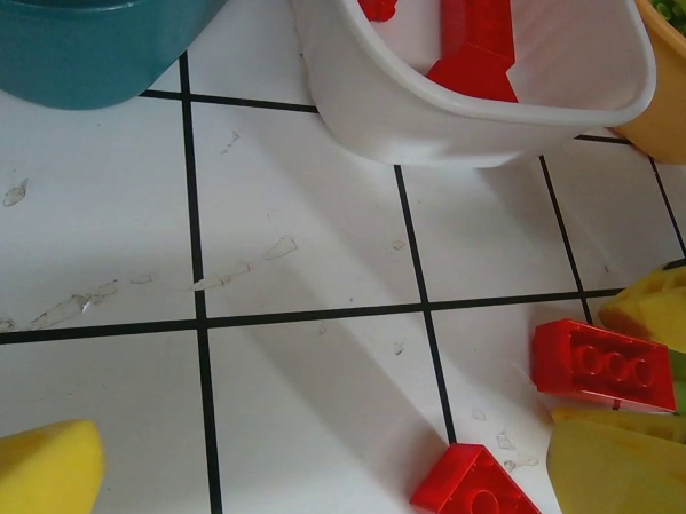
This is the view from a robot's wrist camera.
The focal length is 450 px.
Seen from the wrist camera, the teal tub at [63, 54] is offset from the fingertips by 7.9 cm to the left.
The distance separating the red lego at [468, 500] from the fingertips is 10.0 cm.
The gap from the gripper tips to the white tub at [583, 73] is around 24.1 cm.
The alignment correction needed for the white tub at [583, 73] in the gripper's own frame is 13.6 cm to the right and 6.3 cm up.
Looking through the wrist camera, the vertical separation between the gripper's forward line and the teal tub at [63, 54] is 7.2 cm up.
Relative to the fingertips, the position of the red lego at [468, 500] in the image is lower.
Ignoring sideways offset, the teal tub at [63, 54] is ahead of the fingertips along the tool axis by 8.3 cm.
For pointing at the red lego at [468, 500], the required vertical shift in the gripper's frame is down.
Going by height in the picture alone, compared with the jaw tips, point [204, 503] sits lower.
